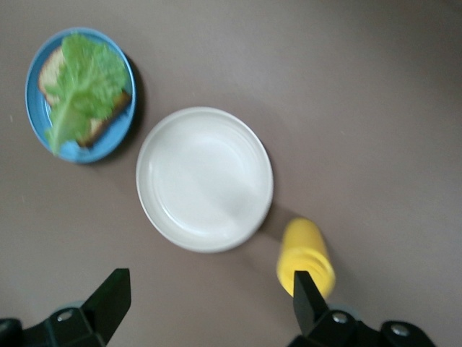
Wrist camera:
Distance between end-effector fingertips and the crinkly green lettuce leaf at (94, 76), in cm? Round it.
36 cm from the fingertips.
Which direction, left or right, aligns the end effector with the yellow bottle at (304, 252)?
Right, judging by the image.
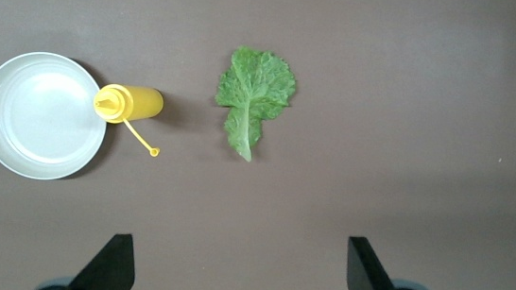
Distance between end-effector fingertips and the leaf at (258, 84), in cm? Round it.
42 cm from the fingertips.
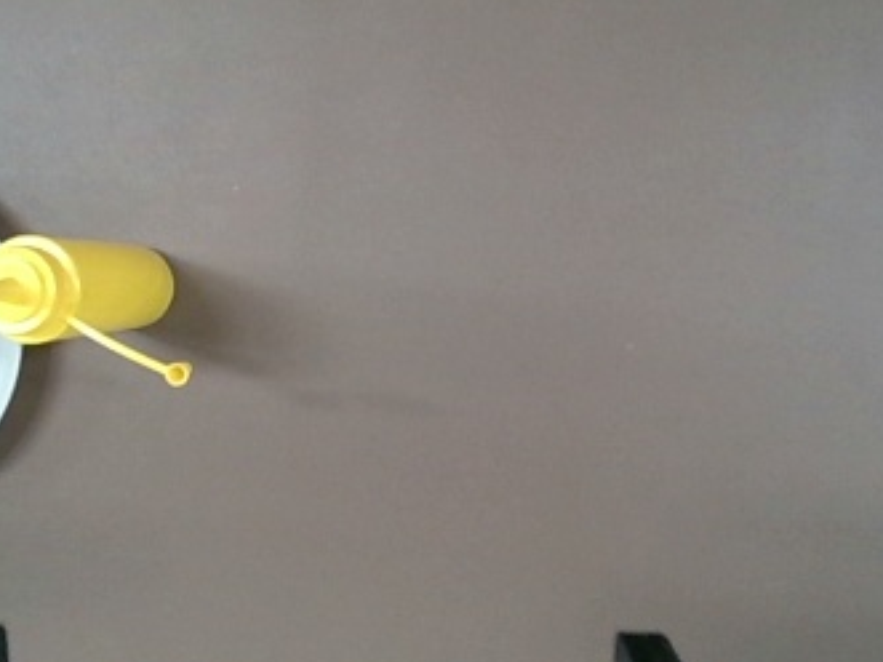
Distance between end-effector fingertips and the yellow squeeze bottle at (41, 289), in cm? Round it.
31 cm from the fingertips.
